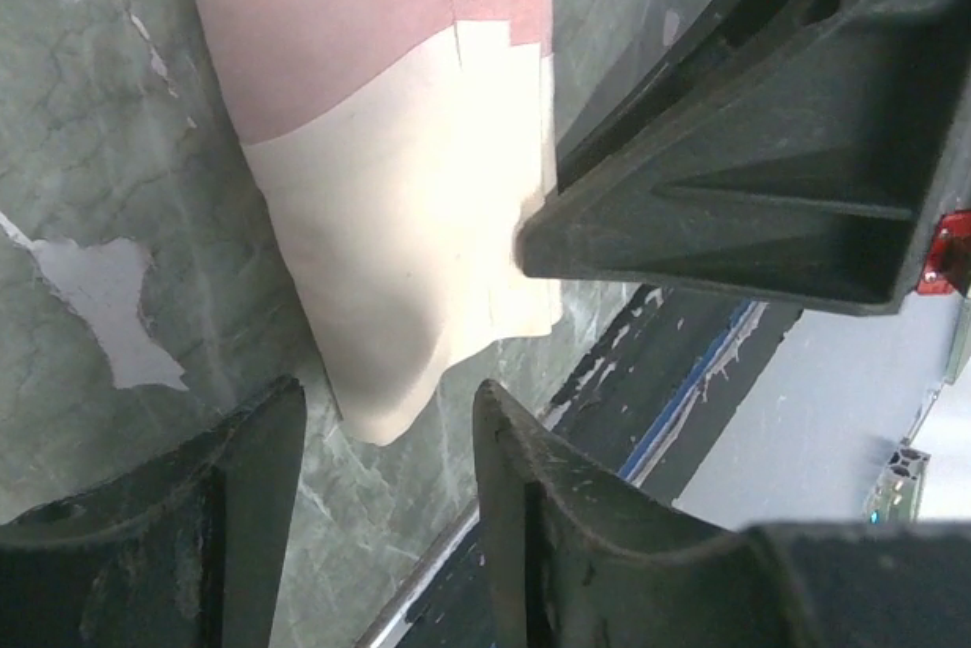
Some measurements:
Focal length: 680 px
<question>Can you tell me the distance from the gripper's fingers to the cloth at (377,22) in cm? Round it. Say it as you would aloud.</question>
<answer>seven centimetres</answer>
